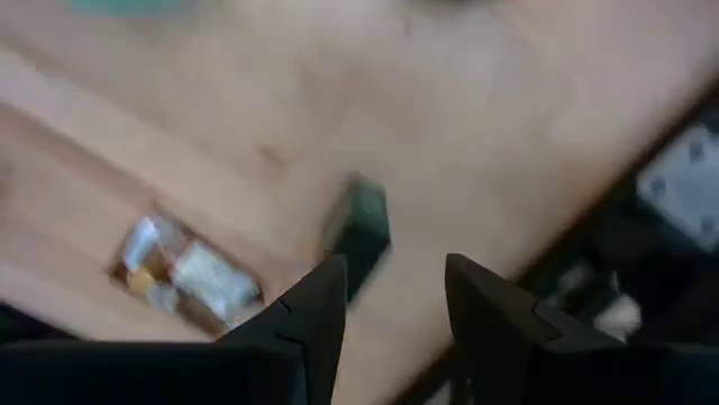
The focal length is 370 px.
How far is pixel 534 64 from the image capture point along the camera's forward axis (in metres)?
0.24

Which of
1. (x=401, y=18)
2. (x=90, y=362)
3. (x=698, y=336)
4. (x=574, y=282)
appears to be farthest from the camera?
(x=574, y=282)

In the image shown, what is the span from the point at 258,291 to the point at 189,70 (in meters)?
0.18

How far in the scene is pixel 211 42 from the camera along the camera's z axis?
0.788ft

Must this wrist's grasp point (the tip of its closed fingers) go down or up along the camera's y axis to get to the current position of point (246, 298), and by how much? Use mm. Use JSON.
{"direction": "down", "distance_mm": 61}

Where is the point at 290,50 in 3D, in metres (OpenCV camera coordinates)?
(-0.048, -0.102, 0.241)

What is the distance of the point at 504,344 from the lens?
0.07m

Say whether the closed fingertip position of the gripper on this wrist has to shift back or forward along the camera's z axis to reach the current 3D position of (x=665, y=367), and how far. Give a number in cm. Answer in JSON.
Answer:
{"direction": "back", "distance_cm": 7.2}

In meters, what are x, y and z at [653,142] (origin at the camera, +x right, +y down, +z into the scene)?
(0.208, -0.044, 0.257)

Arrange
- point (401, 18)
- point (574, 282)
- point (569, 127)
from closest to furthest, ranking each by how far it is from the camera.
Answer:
1. point (401, 18)
2. point (569, 127)
3. point (574, 282)

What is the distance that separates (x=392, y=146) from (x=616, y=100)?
0.511 feet

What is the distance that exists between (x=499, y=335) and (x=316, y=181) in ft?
0.72

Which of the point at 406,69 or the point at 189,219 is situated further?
the point at 189,219

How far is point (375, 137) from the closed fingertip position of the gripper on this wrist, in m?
0.17

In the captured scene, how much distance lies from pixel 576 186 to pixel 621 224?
0.04 m

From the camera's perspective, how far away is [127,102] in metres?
0.26

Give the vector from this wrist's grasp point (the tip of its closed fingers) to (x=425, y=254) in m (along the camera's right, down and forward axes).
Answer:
(0.041, 0.023, 0.190)

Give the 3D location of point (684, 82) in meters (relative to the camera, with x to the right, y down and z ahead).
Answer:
(0.215, -0.081, 0.241)

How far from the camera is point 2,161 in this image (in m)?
0.28

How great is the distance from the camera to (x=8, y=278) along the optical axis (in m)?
0.32

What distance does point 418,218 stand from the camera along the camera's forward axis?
0.29m

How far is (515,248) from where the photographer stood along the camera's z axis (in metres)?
0.29

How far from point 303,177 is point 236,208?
0.201 feet

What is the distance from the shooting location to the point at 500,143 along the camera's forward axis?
262 millimetres

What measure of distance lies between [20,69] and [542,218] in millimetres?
392

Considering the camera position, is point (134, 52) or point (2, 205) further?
point (2, 205)

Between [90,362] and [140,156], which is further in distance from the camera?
[140,156]
